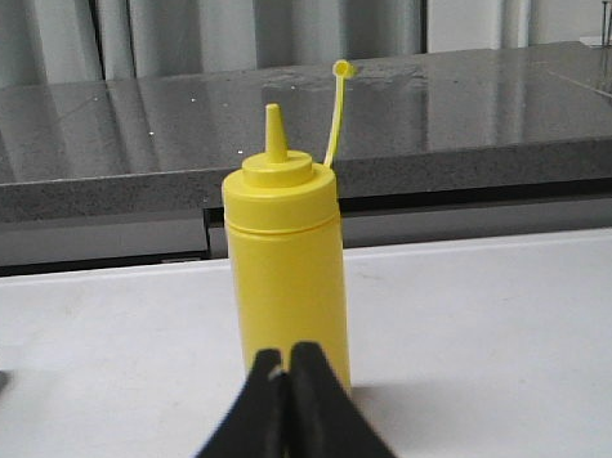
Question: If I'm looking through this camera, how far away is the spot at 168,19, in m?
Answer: In camera coordinates, the spot at 168,19 has a depth of 1.159 m.

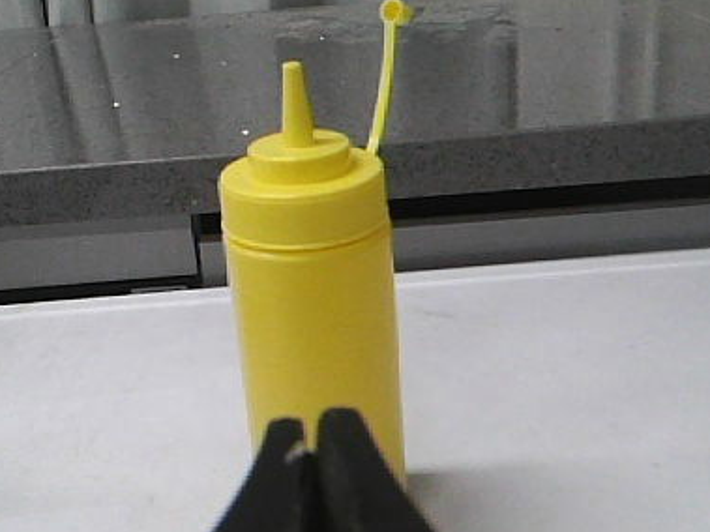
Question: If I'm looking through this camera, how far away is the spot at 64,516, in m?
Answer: In camera coordinates, the spot at 64,516 has a depth of 0.422 m.

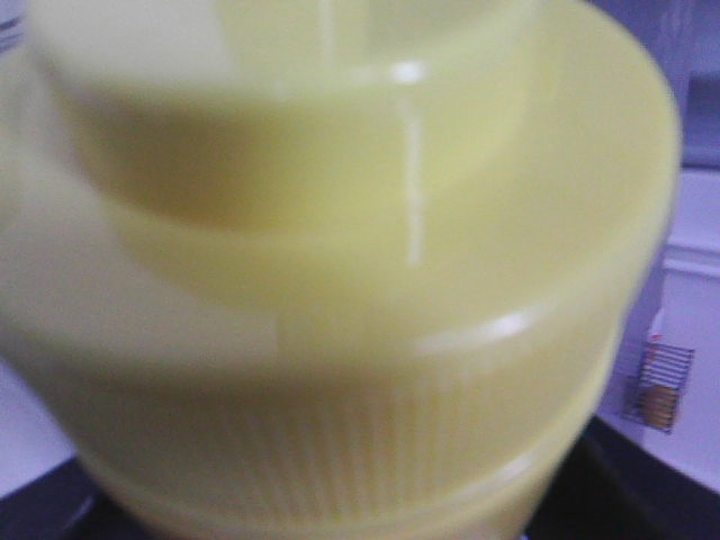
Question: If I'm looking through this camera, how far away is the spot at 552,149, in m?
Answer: In camera coordinates, the spot at 552,149 has a depth of 0.215 m.

